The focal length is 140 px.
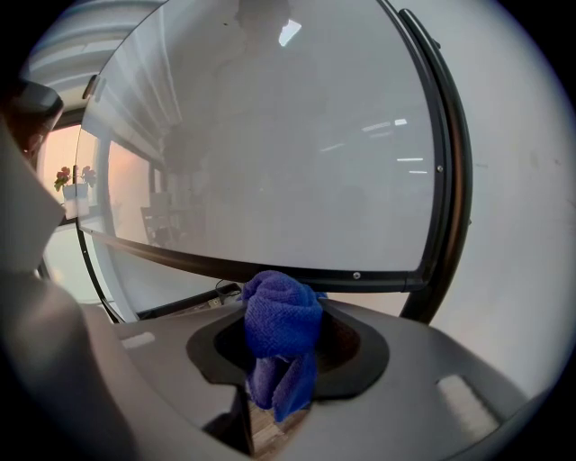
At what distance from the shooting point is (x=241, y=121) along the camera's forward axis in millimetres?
95

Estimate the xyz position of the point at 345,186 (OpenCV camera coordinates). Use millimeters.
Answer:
(45, -34, 99)

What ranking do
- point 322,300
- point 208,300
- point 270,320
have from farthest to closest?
point 208,300, point 322,300, point 270,320

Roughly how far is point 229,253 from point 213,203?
0.163 ft

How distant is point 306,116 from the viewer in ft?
0.292

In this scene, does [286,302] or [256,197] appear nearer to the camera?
[286,302]

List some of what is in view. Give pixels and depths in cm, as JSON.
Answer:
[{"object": "blue cloth", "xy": [281, 318], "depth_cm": 6.7}]

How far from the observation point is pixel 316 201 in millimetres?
105

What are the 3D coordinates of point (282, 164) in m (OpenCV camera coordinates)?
(-0.004, -0.052, 0.101)

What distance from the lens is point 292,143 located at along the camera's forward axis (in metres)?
0.096

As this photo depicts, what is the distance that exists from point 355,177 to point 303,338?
0.118 metres

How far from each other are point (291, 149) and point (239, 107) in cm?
6.3

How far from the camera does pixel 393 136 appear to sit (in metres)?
0.082

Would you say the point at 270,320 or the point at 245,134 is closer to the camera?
the point at 270,320

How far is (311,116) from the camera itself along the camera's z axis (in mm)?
88

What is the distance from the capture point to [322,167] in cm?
9.8

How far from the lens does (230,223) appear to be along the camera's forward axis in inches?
4.68
